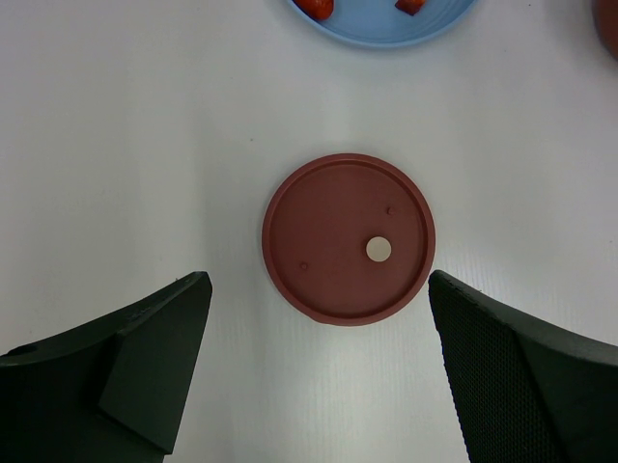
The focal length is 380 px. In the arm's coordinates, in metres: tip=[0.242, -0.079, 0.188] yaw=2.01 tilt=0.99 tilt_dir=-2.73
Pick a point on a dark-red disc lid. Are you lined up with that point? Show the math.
Dark-red disc lid: pixel (349, 231)
Where the gripper would land if it went straight down: (312, 278)
Error right in the image ≈ 0.031 m
Error up in the image ≈ 0.040 m
Image right, in the arm's axes = (cos(yaw), sin(yaw)) = (cos(2.01), sin(2.01)) = (-0.425, 0.905)
Image up, in the arm's axes = (-sin(yaw), cos(yaw)) = (-0.905, -0.425)
Move = error right × image right + error up × image up = 0.031 × (-0.425, 0.905) + 0.040 × (-0.905, -0.425) = (-0.049, 0.011) m
Goal = tip + move = (0.242, -0.079) + (-0.049, 0.011) = (0.193, -0.068) m
Length of the move = √((-0.049)² + 0.011²) = 0.050 m
Lined up (within 0.02 m)? 0.050 ≥ 0.02, so no
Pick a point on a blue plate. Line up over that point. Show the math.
Blue plate: pixel (365, 23)
Where the gripper would land if it went straight down: (312, 278)
Error right in the image ≈ 0.048 m
Error up in the image ≈ 0.227 m
Image right, in the arm's axes = (cos(yaw), sin(yaw)) = (cos(2.01), sin(2.01)) = (-0.425, 0.905)
Image up, in the arm's axes = (-sin(yaw), cos(yaw)) = (-0.905, -0.425)
Move = error right × image right + error up × image up = 0.048 × (-0.425, 0.905) + 0.227 × (-0.905, -0.425) = (-0.226, -0.053) m
Goal = tip + move = (0.242, -0.079) + (-0.226, -0.053) = (0.016, -0.132) m
Length of the move = √((-0.226)² + (-0.053)²) = 0.232 m
Lined up before moving (within 0.02 m)? 0.232 ≥ 0.02, so no
